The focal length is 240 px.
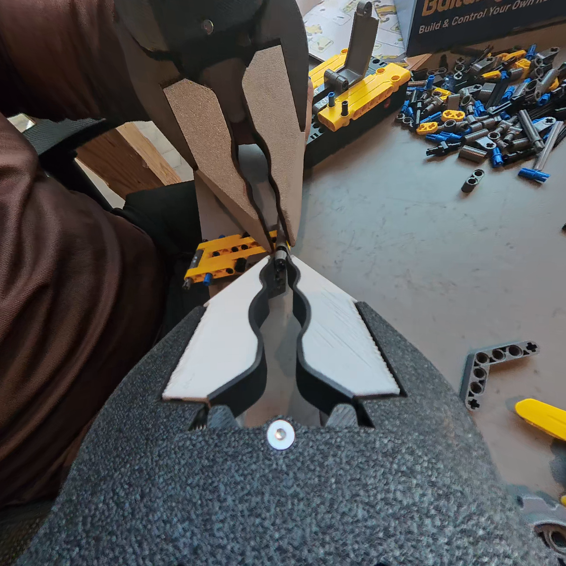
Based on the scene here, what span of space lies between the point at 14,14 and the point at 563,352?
47.5 centimetres

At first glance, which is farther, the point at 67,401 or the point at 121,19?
the point at 67,401

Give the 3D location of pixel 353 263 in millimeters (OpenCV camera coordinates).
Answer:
(51, -14, 172)

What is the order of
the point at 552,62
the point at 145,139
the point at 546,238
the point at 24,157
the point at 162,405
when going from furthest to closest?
the point at 145,139 → the point at 24,157 → the point at 552,62 → the point at 546,238 → the point at 162,405

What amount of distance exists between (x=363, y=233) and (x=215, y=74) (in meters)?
0.13

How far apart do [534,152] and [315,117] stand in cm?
16.0

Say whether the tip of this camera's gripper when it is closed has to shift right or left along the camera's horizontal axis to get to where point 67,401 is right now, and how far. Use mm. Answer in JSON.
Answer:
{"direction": "left", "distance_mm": 197}

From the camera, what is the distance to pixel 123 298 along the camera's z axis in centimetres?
25.8

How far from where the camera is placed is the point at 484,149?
0.17m

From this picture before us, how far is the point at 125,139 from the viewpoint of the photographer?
2.567 feet

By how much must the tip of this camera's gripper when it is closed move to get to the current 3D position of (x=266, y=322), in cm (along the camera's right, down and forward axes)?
(-1.1, 4.2, 1.8)

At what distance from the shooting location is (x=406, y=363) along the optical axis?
0.07m

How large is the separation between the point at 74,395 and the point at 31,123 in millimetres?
971

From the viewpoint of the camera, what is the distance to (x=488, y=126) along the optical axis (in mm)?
181

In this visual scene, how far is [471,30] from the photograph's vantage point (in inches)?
8.38

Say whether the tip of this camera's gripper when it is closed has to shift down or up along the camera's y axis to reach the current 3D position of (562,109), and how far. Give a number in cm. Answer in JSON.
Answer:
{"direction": "up", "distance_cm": 11.0}

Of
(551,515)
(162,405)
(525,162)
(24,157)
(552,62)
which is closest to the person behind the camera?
(162,405)

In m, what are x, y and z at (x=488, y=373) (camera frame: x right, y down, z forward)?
(0.107, 0.047, 0.123)

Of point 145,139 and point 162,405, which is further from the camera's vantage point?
point 145,139

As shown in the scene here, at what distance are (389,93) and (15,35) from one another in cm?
33.4

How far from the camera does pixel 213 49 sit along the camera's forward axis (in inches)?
4.81

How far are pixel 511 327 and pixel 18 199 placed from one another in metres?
0.39

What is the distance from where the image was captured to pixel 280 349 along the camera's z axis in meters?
0.16

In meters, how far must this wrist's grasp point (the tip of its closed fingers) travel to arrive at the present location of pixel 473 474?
0.12

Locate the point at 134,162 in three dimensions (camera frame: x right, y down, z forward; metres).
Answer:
(-0.532, -0.434, 0.853)

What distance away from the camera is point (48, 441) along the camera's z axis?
220 millimetres

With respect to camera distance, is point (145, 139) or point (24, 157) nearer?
point (24, 157)
